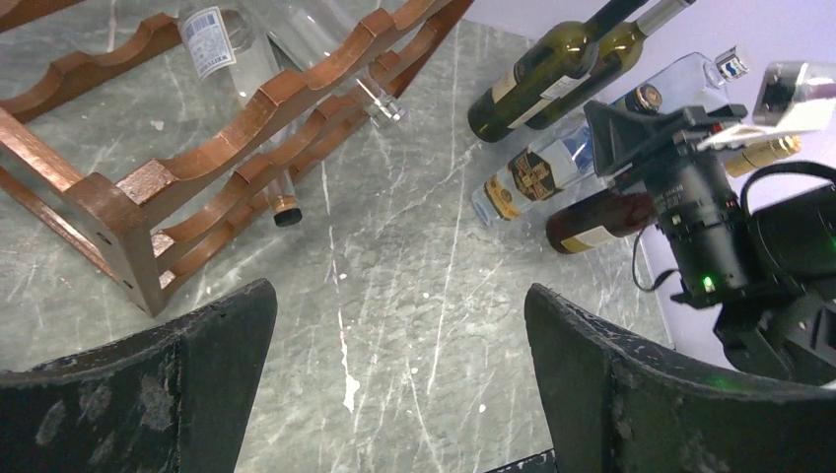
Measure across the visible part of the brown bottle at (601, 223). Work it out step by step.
Real size ≈ 6.9 cm
Endpoints: (591, 196), (608, 241)
Apparent size = √((608 - 591)² + (241 - 196)²) = 48 px
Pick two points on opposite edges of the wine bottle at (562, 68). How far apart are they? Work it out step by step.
Real size ≈ 7.6 cm
Endpoints: (537, 41), (577, 85)
Apparent size = √((577 - 537)² + (85 - 41)²) = 59 px
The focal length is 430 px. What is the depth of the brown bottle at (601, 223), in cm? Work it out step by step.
Distance = focal length · real size / apparent size = 430 · 6.9 / 48 = 61.8 cm
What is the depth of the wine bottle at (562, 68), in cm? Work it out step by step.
Distance = focal length · real size / apparent size = 430 · 7.6 / 59 = 55.4 cm
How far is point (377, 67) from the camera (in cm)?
43.1
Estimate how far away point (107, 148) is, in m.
0.426
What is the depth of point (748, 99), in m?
0.693
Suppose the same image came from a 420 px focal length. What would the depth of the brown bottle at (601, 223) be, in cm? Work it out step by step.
Distance = focal length · real size / apparent size = 420 · 6.9 / 48 = 60.4 cm
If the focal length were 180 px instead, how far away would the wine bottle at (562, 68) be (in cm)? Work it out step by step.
Distance = focal length · real size / apparent size = 180 · 7.6 / 59 = 23.2 cm
